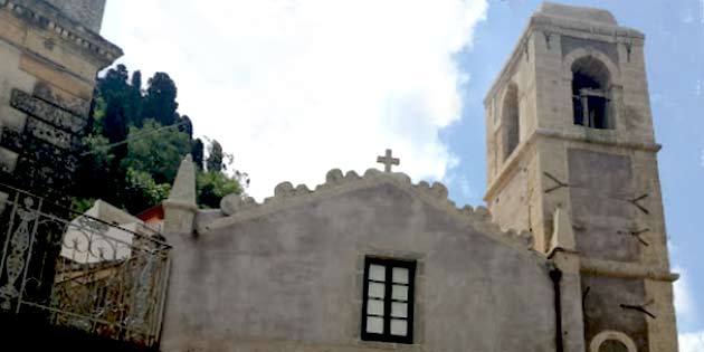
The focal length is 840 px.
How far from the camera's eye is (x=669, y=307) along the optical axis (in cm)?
1670

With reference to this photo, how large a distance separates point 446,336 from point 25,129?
324 inches

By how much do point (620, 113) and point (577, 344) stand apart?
6398 millimetres

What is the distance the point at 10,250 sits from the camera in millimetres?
9648

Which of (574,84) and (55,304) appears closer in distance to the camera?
(55,304)

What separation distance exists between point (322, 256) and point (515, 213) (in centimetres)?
624

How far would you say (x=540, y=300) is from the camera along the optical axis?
50.3ft

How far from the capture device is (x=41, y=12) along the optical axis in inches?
389

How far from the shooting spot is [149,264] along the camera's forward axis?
13.4m

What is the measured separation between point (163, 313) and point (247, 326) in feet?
4.59

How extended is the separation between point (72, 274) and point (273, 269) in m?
4.29

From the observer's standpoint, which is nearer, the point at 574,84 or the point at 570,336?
the point at 570,336

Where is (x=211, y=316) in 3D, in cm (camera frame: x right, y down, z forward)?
(-234, 235, 1399)

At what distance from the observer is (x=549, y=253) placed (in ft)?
52.7

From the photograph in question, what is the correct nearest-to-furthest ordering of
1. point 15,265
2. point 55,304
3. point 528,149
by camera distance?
point 15,265 → point 55,304 → point 528,149

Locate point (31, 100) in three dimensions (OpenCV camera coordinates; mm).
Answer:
(-3675, -872, 9609)

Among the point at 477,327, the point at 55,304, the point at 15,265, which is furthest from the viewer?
the point at 477,327

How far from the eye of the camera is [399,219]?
15.5 m

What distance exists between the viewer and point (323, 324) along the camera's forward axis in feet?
47.1

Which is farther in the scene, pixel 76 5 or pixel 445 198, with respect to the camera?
pixel 445 198

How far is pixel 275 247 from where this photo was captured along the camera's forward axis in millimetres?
14680

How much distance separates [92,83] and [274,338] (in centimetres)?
576

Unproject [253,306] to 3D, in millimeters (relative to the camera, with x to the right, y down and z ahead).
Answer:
(-1677, 2217, 14195)
